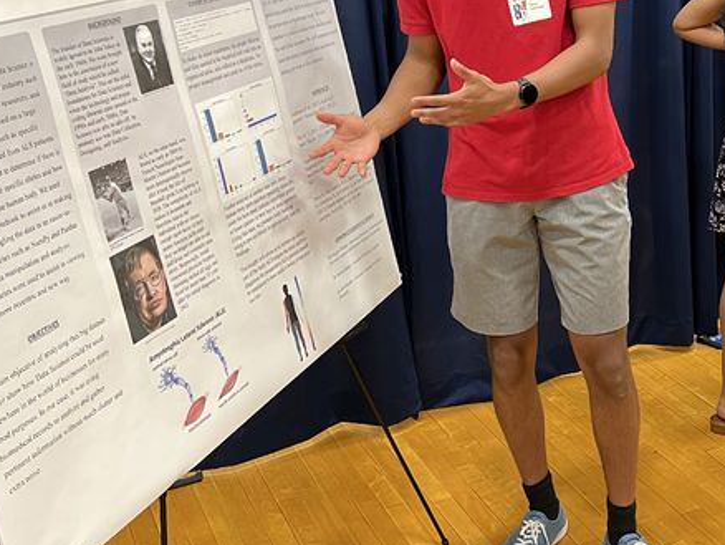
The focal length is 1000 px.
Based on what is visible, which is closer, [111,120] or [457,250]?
[111,120]

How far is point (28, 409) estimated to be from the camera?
1482mm

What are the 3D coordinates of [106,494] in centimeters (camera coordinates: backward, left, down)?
(-160, 38, 33)

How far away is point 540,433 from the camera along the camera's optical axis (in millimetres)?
2208

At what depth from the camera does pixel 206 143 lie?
1.77 meters

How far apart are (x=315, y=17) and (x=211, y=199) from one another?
528 millimetres

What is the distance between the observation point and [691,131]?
3125 millimetres

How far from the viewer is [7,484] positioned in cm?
145

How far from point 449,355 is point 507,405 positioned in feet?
2.74

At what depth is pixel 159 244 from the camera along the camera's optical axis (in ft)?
5.51

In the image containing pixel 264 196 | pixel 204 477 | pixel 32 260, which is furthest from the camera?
pixel 204 477

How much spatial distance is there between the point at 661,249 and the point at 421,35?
1.45m

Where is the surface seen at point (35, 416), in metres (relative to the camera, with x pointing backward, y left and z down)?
(-1.49, 0.46, 0.20)

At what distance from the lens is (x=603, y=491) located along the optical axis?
2474 millimetres

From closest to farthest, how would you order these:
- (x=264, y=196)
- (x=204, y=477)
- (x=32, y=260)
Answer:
(x=32, y=260)
(x=264, y=196)
(x=204, y=477)

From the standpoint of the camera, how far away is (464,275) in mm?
2073

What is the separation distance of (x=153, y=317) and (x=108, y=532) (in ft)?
1.09

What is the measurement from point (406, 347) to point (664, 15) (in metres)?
1.26

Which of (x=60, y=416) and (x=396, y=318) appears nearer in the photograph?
(x=60, y=416)

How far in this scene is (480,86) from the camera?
5.56 feet

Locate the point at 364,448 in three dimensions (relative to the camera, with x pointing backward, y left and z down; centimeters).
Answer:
(-284, -1, 49)

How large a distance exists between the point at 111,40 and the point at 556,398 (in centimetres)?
183
